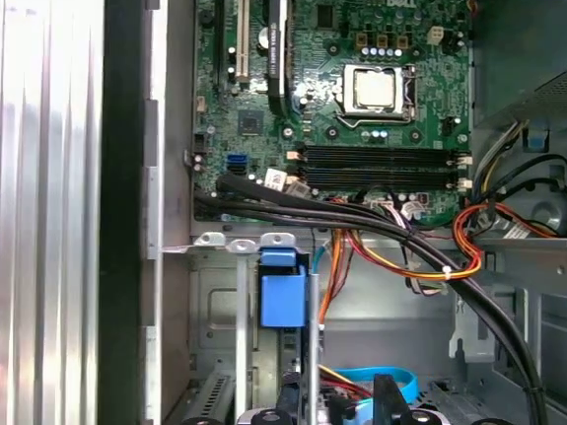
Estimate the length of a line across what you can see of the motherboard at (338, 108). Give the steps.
True size ≈ 24.1 cm
Edge pixels: (195, 108), (467, 108)
Apparent size = 467 - 195 = 272 px
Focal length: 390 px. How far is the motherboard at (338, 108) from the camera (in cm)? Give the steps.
Depth = focal length · true size / apparent size = 390 · 24.1 / 272 = 34.6 cm
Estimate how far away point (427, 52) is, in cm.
34.9
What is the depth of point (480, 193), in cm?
34.1
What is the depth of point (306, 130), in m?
0.339
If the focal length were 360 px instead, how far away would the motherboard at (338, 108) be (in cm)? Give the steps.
Depth = focal length · true size / apparent size = 360 · 24.1 / 272 = 31.9 cm
